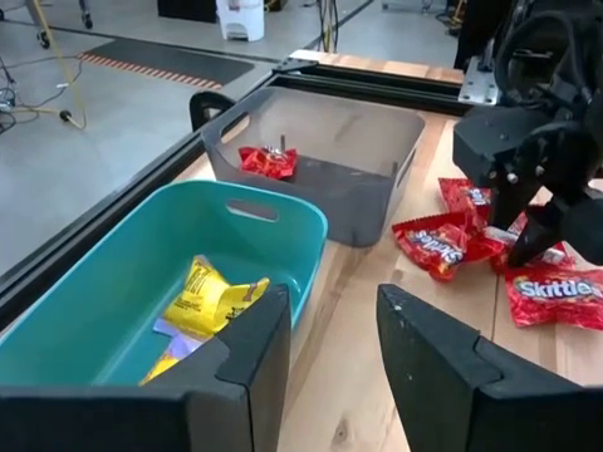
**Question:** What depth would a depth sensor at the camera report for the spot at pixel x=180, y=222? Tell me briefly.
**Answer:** Depth: 342 millimetres.

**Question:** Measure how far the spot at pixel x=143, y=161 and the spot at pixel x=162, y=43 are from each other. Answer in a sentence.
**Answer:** The distance is about 1906 millimetres.

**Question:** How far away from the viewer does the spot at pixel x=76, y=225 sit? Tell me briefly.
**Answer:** Looks like 394 millimetres.

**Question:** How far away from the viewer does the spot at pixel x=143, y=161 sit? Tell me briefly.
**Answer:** Approximately 2104 millimetres.

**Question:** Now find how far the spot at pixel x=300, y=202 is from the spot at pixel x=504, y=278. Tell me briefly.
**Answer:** Roughly 190 millimetres.

